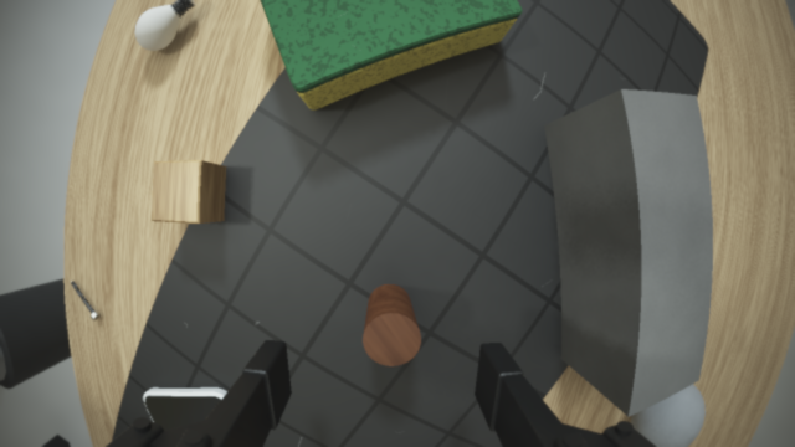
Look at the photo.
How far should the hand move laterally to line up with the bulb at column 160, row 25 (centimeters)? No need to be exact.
13 cm left

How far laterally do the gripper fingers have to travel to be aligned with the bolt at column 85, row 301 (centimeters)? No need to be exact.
21 cm left

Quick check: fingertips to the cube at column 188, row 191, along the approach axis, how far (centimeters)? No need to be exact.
approximately 3 cm

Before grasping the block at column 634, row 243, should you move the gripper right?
yep

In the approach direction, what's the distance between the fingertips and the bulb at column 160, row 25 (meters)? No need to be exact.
approximately 0.04 m

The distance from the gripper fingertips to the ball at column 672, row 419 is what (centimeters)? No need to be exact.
approximately 19 cm

